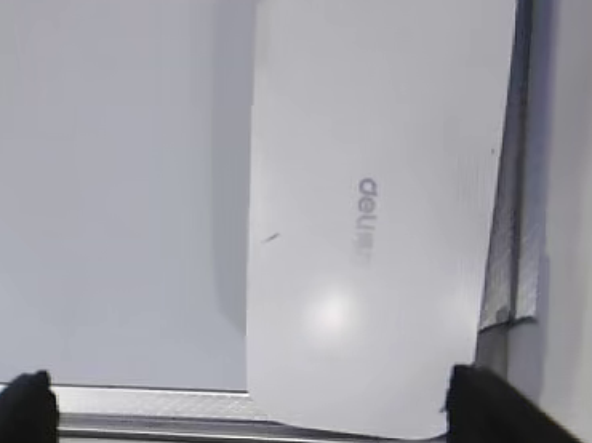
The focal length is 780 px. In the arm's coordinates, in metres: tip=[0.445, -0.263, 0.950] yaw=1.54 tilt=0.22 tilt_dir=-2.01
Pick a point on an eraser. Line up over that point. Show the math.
Eraser: at (380, 205)
Spot straight below the gripper: (312, 233)
Gap right in the image ≈ 0.018 m
Gap up in the image ≈ 0.008 m
Image right, in the arm's axes = (cos(yaw), sin(yaw)) = (cos(1.54), sin(1.54)) = (0.031, 1.000)
Image up, in the arm's axes = (-sin(yaw), cos(yaw)) = (-1.000, 0.031)
Move = gap right * image right + gap up * image up = 0.018 * (0.031, 1.000) + 0.008 * (-1.000, 0.031) = (-0.007, 0.018) m
Goal = tip + move = (0.445, -0.263) + (-0.007, 0.018) = (0.438, -0.245) m
Distance to move = sqrt((-0.007)^2 + 0.018^2) = 0.019 m
Already lined up (within 0.02 m)? 0.019 < 0.02, so yes
